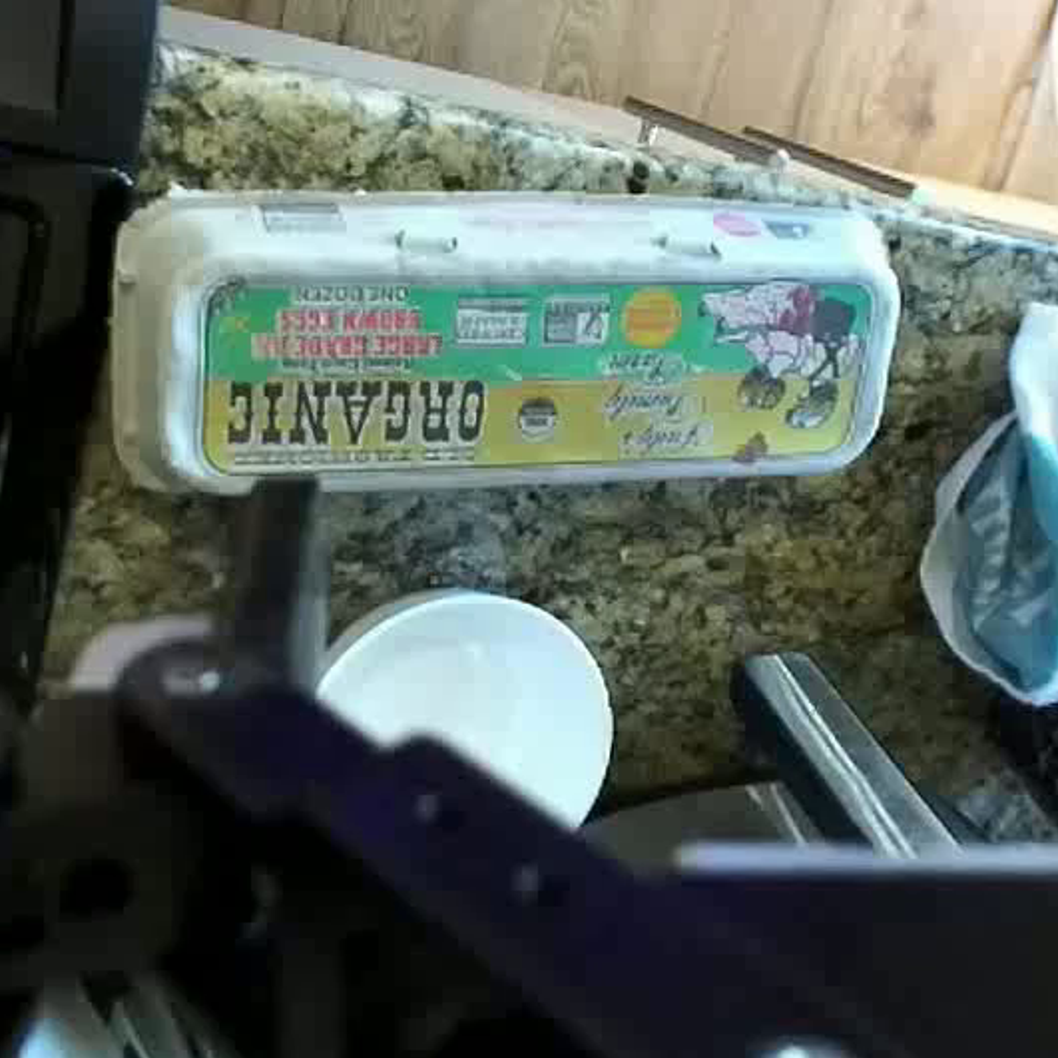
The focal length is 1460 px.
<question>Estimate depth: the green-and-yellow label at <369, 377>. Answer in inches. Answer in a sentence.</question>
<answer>The z-distance from the camera to the green-and-yellow label at <369, 377> is 19.6 in.</answer>
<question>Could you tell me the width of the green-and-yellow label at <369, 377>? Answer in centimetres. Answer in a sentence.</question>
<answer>Measured across, the green-and-yellow label at <369, 377> comes to 6.4 cm.</answer>
